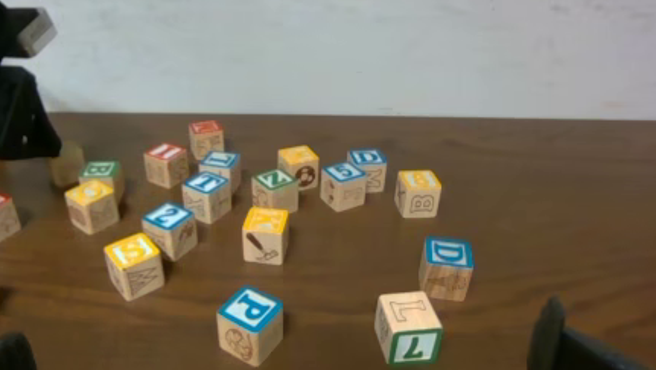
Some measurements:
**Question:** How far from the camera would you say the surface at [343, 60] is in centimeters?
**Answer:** about 59 centimeters

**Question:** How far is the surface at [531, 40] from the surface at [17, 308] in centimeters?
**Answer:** about 58 centimeters

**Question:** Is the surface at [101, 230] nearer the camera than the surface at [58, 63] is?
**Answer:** yes

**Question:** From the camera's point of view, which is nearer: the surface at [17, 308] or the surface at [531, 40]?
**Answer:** the surface at [17, 308]

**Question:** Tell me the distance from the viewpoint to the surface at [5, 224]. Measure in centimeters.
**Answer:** about 37 centimeters

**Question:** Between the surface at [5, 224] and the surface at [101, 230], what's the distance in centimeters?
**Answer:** about 7 centimeters

